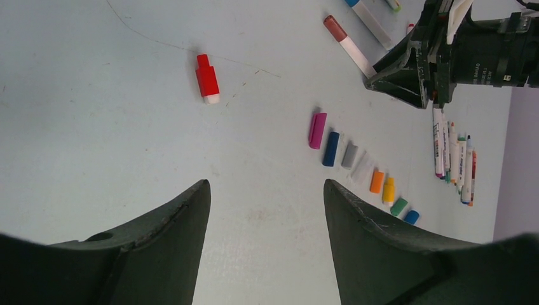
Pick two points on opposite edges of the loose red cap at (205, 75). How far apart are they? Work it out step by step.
Real size ≈ 4.1 cm
Endpoints: (201, 54), (212, 103)
Size in pixels = √((212 - 201)² + (103 - 54)²) = 50 px
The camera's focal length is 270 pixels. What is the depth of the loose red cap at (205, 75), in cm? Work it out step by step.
Distance = focal length · real size / size in pixels = 270 · 4.1 / 50 = 22.1 cm
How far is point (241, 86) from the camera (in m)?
0.257
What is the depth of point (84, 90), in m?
0.189
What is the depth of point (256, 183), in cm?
27.4
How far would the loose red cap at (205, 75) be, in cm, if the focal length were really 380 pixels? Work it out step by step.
Distance = focal length · real size / size in pixels = 380 · 4.1 / 50 = 31.2 cm
